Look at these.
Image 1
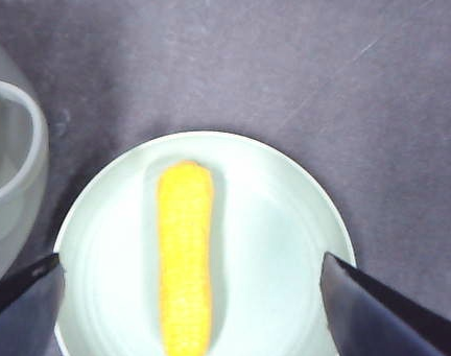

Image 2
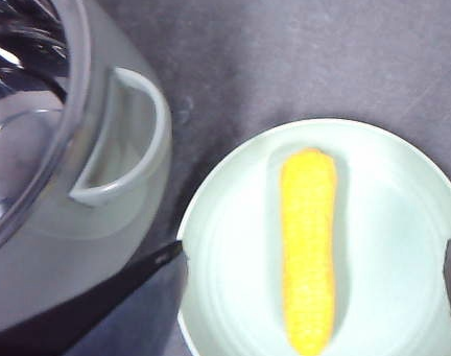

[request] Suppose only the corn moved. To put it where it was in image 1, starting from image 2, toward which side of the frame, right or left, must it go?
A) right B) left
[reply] B
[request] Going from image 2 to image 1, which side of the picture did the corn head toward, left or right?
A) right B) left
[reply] B
